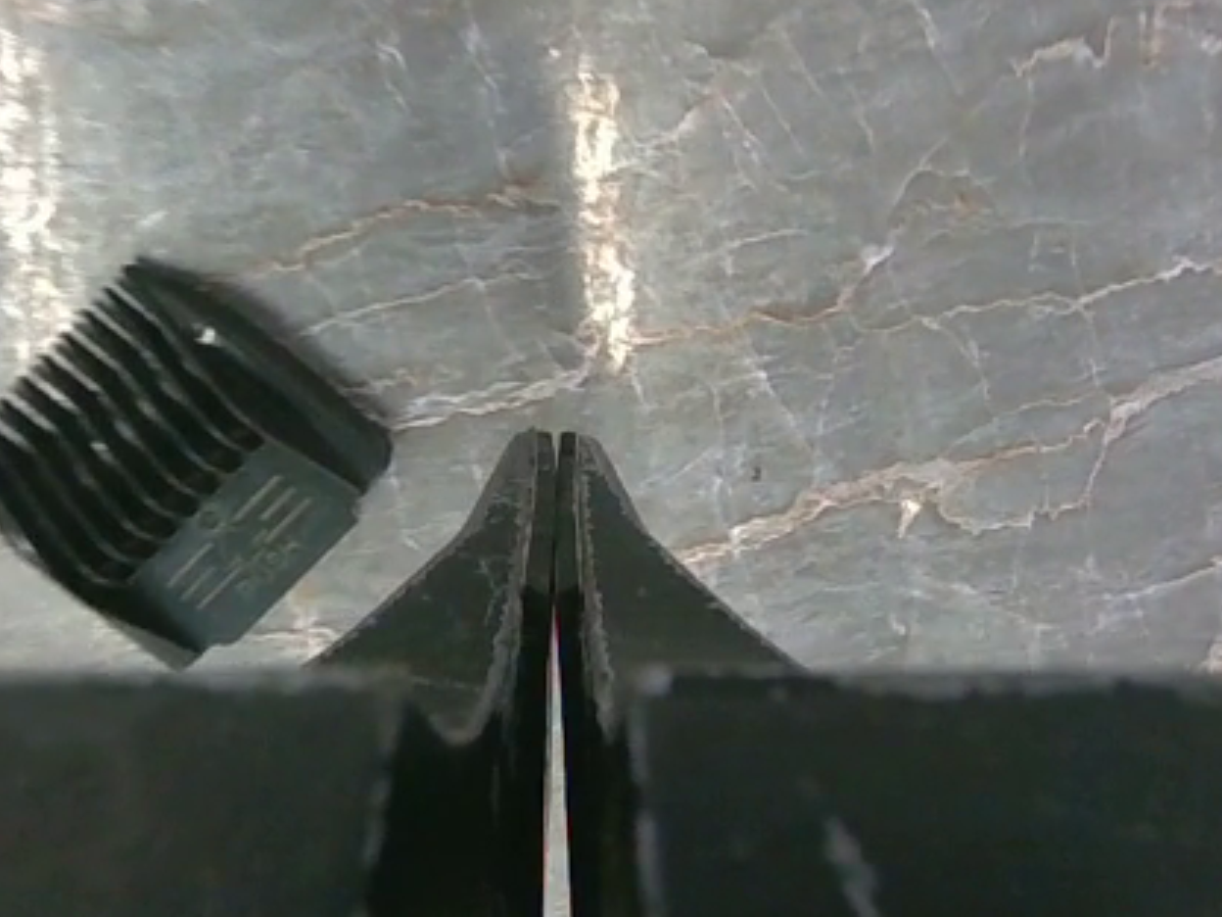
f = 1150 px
Q: Wider than 0.039 m? I mean the black comb attachment seen at column 174, row 454. Return a boolean.
A: True
Q: What's the depth to the black comb attachment seen at column 174, row 454 in m? Number only.
A: 0.169
